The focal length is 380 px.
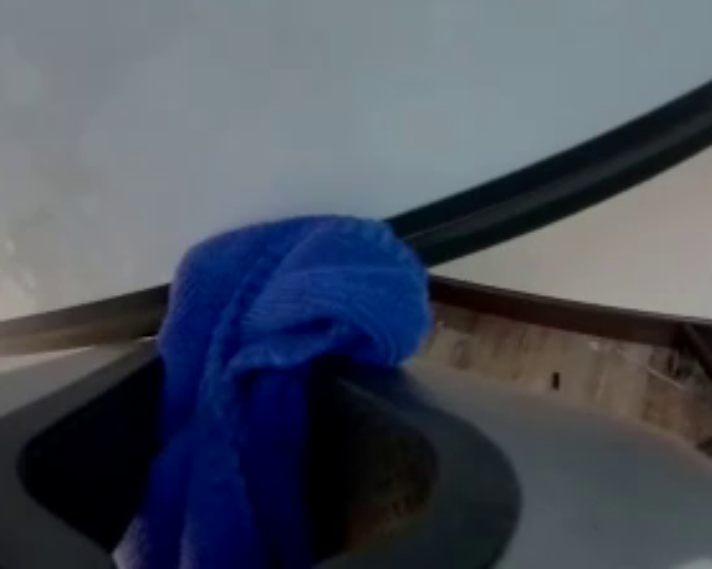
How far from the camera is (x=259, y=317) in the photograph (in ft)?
0.300

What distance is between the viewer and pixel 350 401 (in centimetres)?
9.3

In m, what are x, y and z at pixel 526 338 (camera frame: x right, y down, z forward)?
(0.417, 0.143, 1.011)

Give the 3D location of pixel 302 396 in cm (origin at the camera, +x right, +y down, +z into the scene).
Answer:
(-1.2, 2.7, 9.6)

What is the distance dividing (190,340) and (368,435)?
4.7 cm

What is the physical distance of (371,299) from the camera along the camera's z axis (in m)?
0.093

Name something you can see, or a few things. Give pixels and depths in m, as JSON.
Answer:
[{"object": "cloth", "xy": [276, 340], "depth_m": 0.089}]

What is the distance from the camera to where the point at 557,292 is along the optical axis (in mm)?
937

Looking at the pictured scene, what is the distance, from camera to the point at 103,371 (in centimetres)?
8.1

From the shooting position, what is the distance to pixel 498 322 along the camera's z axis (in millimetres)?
1062

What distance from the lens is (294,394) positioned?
0.095 meters

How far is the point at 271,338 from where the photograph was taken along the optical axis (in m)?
0.090
